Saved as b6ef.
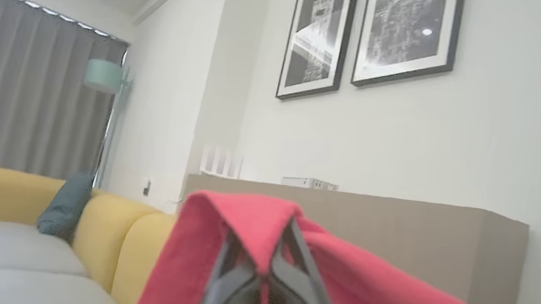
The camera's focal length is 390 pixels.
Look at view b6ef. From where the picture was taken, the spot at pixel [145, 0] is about 3.54 meters away.
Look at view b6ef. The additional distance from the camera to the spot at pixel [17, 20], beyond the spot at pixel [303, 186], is 1.94 meters.
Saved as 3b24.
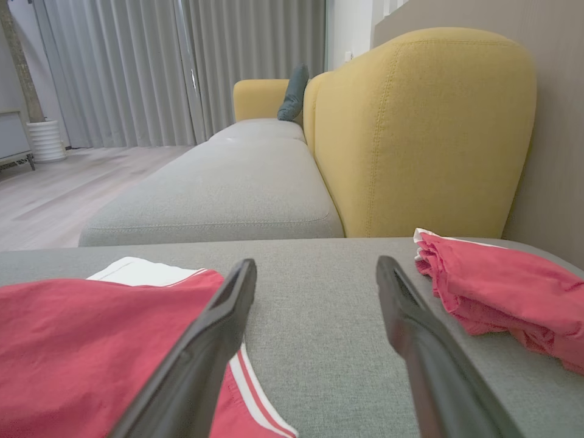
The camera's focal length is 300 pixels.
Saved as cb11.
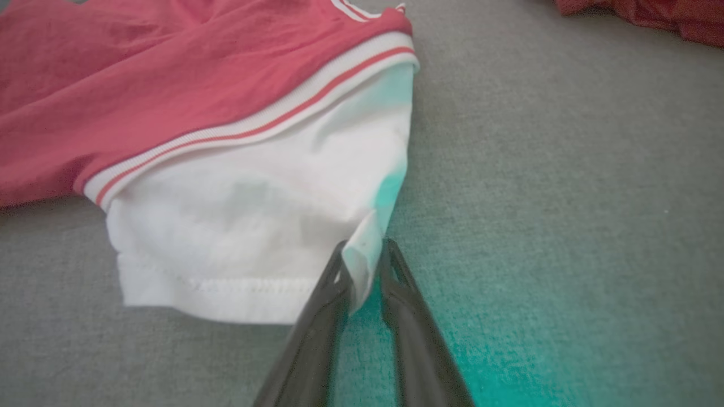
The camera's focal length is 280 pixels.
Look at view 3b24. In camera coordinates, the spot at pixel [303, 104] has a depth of 2.35 meters.
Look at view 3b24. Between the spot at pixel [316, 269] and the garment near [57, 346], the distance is 0.24 meters.
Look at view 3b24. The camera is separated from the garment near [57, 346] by 0.22 meters.
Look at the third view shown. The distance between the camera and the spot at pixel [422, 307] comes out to 0.07 meters.
